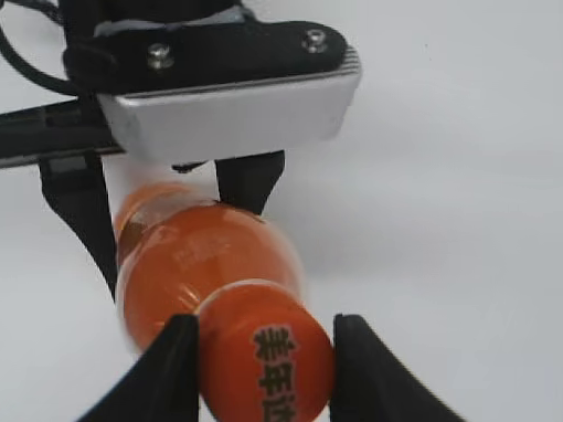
(1) Looking at this shot, are the fingertips on the right side of the bottle?
Solution: yep
(2) is the small orange cap located at 266,354 close enough for the fingertips if they can only reach 3 cm?
Solution: yep
(3) Image-space vertical direction needed to move the small orange cap located at 266,354 onto the bottle: up or down?
Solution: up
